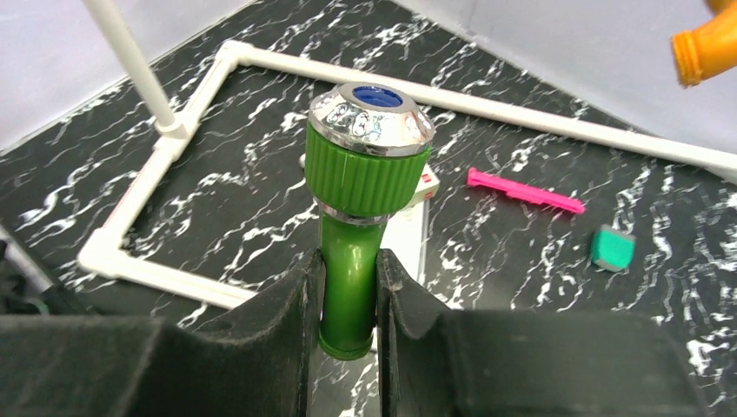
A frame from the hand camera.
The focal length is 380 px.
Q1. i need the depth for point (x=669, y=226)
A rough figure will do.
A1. Roughly 51 centimeters.

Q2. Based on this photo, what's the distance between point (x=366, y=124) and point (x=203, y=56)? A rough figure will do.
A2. It's about 64 centimeters.

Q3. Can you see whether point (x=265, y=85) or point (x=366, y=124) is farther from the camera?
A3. It would be point (x=265, y=85).

